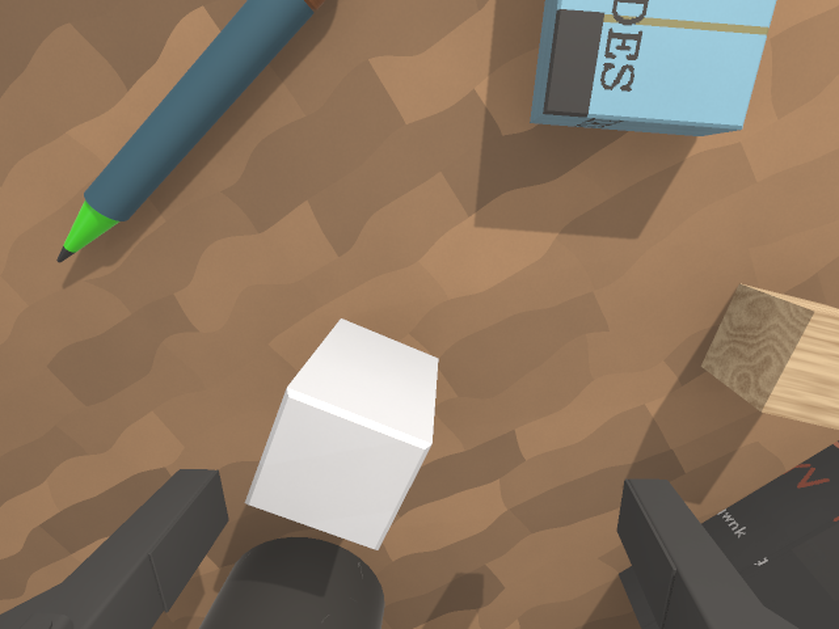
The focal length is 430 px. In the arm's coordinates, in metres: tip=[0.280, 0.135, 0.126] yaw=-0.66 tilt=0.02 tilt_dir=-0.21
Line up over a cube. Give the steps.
Cube: at (806, 358)
Spot straight below the gripper: (428, 403)
Error right in the image ≈ 0.103 m
Error up in the image ≈ 0.032 m
Image right, in the arm's axes = (cos(yaw), sin(yaw)) = (cos(-0.66), sin(-0.66)) = (0.790, -0.613)
Image up, in the arm's axes = (-sin(yaw), cos(yaw)) = (0.613, 0.790)
Move = error right × image right + error up × image up = 0.103 × (0.790, -0.613) + 0.032 × (0.613, 0.790) = (0.101, -0.038) m
New position = tip + move = (0.280, 0.135) + (0.101, -0.038) = (0.381, 0.097) m
Distance to move = √(0.101² + (-0.038)²) = 0.108 m
Lined up before the move (within 0.02 m)? 0.108 ≥ 0.02, so no
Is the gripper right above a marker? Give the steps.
Marker: at (188, 114)
Spot straight below the gripper: (428, 403)
Error right in the image ≈ -0.064 m
Error up in the image ≈ 0.095 m
Image right, in the arm's axes = (cos(yaw), sin(yaw)) = (cos(-0.66), sin(-0.66)) = (0.790, -0.613)
Image up, in the arm's axes = (-sin(yaw), cos(yaw)) = (0.613, 0.790)
Move = error right × image right + error up × image up = -0.064 × (0.790, -0.613) + 0.095 × (0.613, 0.790) = (0.008, 0.114) m
New position = tip + move = (0.280, 0.135) + (0.008, 0.114) = (0.288, 0.249) m
Distance to move = √(0.008² + 0.114²) = 0.114 m
Lined up (within 0.02 m)? 0.114 ≥ 0.02, so no
